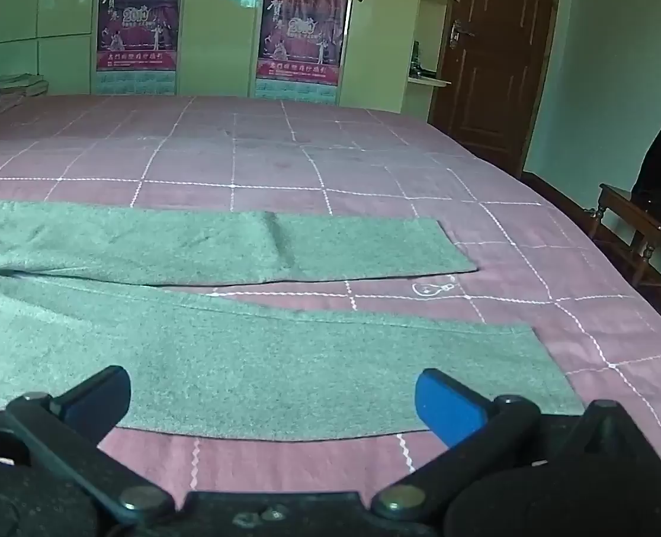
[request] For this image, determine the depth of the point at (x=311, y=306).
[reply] Around 1.5 feet.
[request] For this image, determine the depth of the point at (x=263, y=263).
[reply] Around 1.7 feet.
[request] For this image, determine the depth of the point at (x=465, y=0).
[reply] Around 7.4 feet.
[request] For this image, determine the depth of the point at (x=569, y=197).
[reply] Around 8.5 feet.
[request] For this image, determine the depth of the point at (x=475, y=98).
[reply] Around 8.7 feet.
